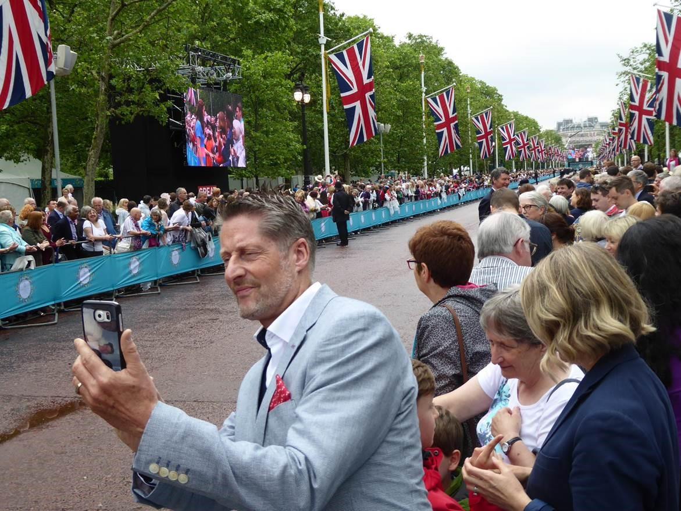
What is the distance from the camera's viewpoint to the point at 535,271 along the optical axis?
2447 millimetres

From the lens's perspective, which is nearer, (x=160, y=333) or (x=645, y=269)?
(x=645, y=269)

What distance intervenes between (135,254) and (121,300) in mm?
1051

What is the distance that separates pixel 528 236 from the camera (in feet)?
16.6

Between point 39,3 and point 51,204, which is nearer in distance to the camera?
point 39,3

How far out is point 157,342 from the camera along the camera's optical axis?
34.9 feet

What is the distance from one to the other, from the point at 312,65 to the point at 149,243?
3406 cm

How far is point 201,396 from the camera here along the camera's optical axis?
25.1ft

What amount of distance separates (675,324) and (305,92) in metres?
27.9

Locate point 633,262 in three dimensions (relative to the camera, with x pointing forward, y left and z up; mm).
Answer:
(3225, -1185, -28)

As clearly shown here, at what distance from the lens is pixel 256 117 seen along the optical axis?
129 feet

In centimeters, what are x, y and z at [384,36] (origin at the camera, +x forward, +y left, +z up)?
(6894, -383, 1893)

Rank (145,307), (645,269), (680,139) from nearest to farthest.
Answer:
(645,269) → (145,307) → (680,139)

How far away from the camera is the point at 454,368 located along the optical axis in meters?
3.57

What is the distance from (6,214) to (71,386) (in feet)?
17.7

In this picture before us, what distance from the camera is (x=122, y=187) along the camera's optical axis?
33.0 metres

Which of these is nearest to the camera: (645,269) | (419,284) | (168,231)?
(645,269)

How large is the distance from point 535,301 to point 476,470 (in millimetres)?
619

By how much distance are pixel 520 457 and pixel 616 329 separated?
33.4 inches

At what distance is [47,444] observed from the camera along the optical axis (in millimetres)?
6543

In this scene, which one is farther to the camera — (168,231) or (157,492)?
(168,231)

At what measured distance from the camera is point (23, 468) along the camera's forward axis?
5969mm

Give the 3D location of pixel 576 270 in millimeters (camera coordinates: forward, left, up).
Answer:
(2344, -693, -45)
